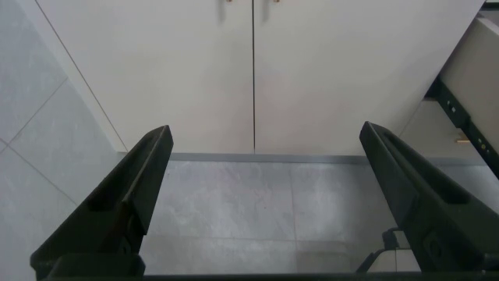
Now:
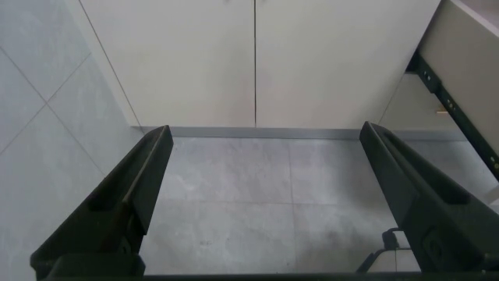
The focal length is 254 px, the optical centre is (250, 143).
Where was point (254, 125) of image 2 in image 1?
[252, 150]
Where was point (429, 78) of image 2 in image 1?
[453, 110]
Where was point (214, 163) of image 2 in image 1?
[210, 192]
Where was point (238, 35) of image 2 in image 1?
[234, 60]
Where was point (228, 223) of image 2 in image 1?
[223, 264]
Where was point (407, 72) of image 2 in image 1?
[426, 98]
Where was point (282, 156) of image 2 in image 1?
[284, 184]
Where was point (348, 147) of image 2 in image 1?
[356, 173]
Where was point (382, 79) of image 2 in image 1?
[397, 106]
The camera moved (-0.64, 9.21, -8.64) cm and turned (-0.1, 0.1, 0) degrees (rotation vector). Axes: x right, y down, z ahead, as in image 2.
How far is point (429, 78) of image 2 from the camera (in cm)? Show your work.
In image 1: (453, 110)
Lens distortion: small
Corrected for the turn = (453, 110) rotated by (0.1, -0.1, 0) degrees = (452, 110)
Shift in y = 110 - 78 = 32 px
Pixels from centre = 110 - 143 = -33 px
Depth = (focal length × move down - pixels from centre × move ahead) / shift = (254 × 9.21 - (-33) × (-8.64)) / 32 = (2339.34 - 285.12) / 32 = 2054.22 / 32 = 64.2 cm
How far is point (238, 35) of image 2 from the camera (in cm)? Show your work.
In image 1: (234, 60)
Lens distortion: small
Corrected for the turn = (234, 60) rotated by (0.1, -0.1, 0) degrees = (234, 59)
Shift in y = 59 - 35 = 24 px
Pixels from centre = 59 - 143 = -84 px
Depth = (focal length × move down - pixels from centre × move ahead) / shift = (254 × 9.21 - (-84) × (-8.64)) / 24 = (2339.34 - 725.76) / 24 = 1613.58 / 24 = 67.2 cm
